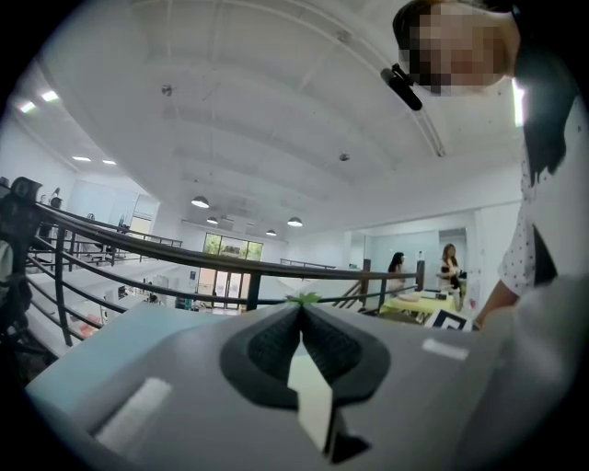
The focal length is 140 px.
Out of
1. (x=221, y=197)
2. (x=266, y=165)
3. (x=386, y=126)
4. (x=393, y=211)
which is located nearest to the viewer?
(x=386, y=126)

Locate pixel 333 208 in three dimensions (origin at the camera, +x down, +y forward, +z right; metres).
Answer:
(-0.989, 5.067, 1.339)

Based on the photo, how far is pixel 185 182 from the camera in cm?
463.1

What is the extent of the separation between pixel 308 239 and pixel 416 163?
4.94 metres

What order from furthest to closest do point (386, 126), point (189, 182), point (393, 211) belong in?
point (189, 182) > point (393, 211) > point (386, 126)

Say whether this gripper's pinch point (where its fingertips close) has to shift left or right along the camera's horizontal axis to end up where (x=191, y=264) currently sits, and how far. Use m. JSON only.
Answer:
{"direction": "left", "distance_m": 0.539}

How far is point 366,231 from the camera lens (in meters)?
4.99

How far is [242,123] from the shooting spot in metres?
2.52

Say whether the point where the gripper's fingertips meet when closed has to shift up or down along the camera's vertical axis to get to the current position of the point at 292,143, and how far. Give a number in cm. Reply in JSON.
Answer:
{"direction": "up", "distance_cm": 232.7}

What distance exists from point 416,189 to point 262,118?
12.322 ft

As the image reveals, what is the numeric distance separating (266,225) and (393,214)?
18.139 ft

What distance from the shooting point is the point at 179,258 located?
55.3 centimetres

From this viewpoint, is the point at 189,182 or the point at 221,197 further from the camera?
the point at 221,197

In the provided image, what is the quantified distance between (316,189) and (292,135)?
2.40 metres

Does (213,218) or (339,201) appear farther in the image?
(213,218)

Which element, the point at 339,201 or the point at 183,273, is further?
the point at 183,273

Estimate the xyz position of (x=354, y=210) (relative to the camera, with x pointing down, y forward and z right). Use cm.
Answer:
(-77.5, 417.7, 179.8)

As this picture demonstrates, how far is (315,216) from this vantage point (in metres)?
6.06

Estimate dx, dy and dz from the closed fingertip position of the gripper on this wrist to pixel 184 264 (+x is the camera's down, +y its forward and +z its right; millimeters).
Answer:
(98, 469, -580)

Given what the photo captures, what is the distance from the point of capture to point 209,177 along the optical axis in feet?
15.05

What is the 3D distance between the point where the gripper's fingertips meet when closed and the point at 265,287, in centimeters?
695.2

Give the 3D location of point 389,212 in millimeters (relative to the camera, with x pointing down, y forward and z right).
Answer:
(-578, 3149, 2343)

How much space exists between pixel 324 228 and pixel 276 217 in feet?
8.94

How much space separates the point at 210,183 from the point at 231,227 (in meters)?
2.35

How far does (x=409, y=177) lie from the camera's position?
8.826 ft

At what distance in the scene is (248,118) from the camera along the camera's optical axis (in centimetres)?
238.2

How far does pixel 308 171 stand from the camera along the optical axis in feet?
13.40
